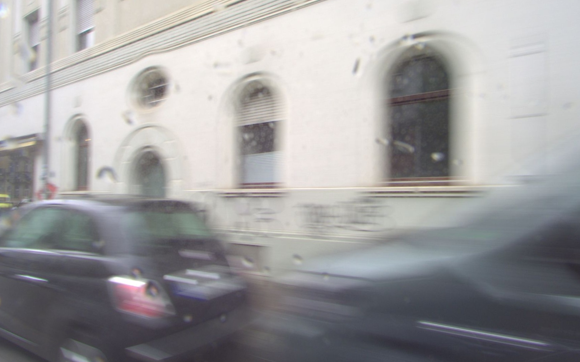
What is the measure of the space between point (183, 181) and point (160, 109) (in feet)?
5.95

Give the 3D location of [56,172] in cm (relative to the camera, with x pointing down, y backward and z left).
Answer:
(-25, -1023, 711)

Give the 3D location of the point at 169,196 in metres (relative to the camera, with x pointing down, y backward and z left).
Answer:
(0.33, -7.64, 2.74)

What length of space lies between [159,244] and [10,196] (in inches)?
526

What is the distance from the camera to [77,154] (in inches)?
405

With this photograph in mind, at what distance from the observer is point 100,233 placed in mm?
2547

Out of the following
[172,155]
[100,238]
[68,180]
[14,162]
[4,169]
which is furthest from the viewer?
[14,162]

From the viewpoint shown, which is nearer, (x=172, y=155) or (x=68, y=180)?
(x=172, y=155)

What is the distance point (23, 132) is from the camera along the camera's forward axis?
11.5 meters

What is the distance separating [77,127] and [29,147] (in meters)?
2.72

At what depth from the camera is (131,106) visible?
8567 mm

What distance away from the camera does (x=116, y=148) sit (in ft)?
28.7

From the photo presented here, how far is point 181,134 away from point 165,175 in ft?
4.11

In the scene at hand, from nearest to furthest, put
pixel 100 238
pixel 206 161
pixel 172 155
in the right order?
pixel 100 238 → pixel 206 161 → pixel 172 155

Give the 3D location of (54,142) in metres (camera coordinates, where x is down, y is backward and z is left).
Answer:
(-1.14, -10.42, 7.31)

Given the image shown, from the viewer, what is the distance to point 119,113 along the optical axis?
876 cm

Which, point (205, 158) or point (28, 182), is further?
point (28, 182)

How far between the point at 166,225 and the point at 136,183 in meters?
5.71

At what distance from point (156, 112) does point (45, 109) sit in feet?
17.8

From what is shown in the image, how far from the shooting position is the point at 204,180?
721cm

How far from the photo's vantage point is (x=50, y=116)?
10549 mm

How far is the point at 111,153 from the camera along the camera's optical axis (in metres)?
8.87

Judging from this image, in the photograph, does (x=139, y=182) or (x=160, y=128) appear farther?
(x=139, y=182)
